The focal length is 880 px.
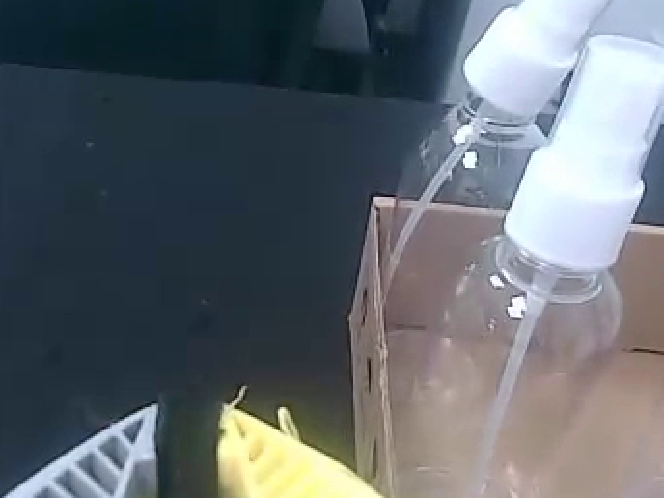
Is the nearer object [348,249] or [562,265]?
[562,265]

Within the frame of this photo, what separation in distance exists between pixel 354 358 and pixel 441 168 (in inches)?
3.23

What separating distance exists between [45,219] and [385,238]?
0.442 ft

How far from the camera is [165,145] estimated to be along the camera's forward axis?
38.0cm

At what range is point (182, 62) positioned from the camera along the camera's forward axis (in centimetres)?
62.3

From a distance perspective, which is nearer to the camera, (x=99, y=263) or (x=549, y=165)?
(x=549, y=165)

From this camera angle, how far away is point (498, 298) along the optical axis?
0.193 metres

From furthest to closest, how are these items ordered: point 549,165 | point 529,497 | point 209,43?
point 209,43 → point 529,497 → point 549,165

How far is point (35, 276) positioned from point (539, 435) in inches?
7.04

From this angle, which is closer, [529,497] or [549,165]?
[549,165]

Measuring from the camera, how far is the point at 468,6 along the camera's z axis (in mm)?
1575

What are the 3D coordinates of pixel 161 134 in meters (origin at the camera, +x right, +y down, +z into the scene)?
(-0.076, -0.051, 0.386)

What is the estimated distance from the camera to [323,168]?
0.384 m

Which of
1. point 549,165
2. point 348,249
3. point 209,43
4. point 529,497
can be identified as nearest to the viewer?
point 549,165

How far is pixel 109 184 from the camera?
1.151ft

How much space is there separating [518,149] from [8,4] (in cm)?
44.7

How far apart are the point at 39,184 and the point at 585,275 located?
9.29 inches

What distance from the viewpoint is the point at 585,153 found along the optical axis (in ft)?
0.554

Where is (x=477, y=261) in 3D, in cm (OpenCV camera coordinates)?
(3.3, 0.3, 20.1)

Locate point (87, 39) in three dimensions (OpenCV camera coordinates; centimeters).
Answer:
(-16.7, -14.3, 59.4)

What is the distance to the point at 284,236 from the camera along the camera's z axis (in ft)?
1.123

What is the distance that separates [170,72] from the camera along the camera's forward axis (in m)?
0.625

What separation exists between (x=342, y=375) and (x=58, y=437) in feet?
0.303
